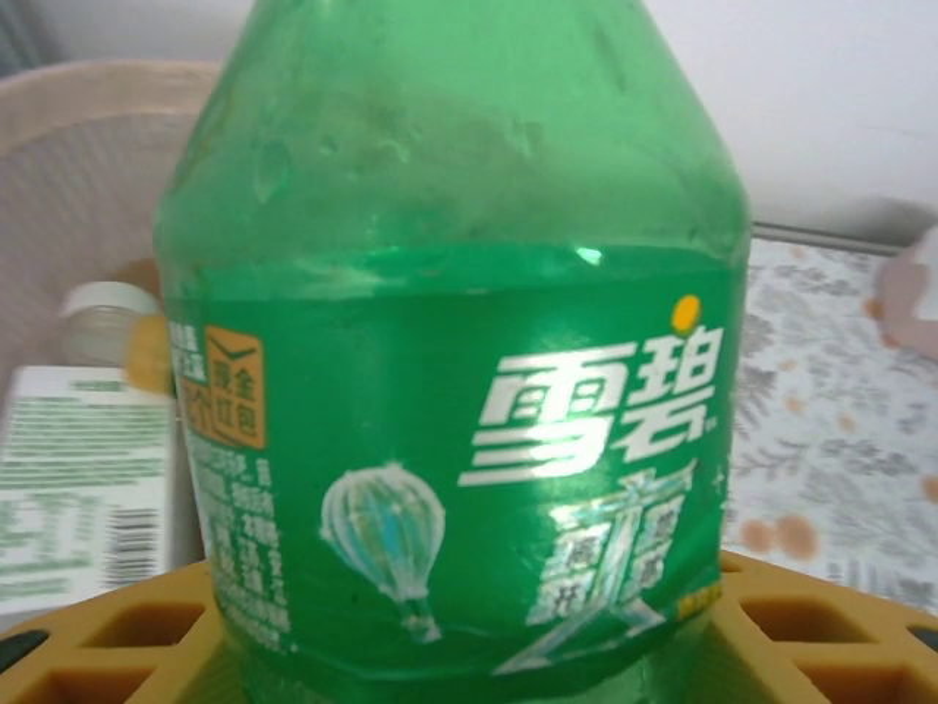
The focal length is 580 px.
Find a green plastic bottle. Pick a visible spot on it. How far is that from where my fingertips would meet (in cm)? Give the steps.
Where the fingertips would meet: pixel (474, 567), depth ~ 9.3 cm
Green plastic bottle: pixel (455, 235), depth ~ 4.2 cm
Forward = object depth - fingertip depth = 4.2 - 9.3 = -5.1 cm
Right of the fingertips ~ -0.2 cm
Down from the fingertips ~ -4.3 cm
Straight-line distance = sqrt(forward**2 + right**2 + down**2) = sqrt((-5.1)**2 + (-0.2)**2 + (-4.3)**2) = 6.7 cm
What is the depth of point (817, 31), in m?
0.484
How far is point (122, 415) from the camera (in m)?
0.216
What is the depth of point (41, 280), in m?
0.249
